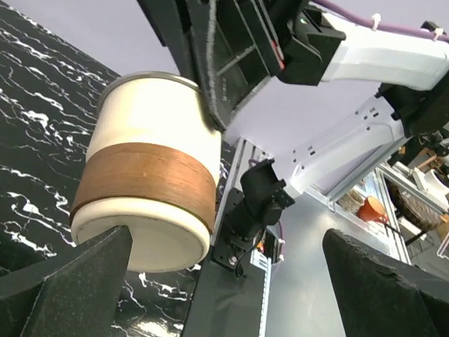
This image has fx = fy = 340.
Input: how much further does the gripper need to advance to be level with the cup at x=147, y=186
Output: About 13 mm, forward only.
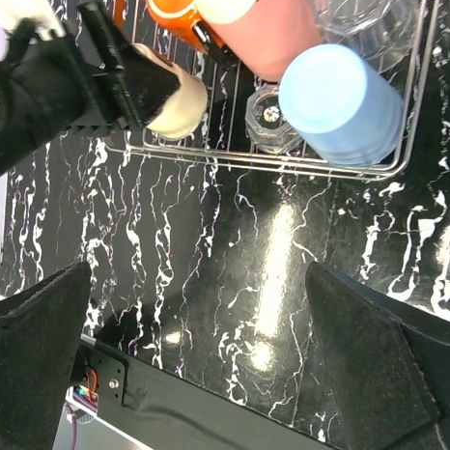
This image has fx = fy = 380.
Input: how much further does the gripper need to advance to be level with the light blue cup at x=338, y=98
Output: About 141 mm, forward only.
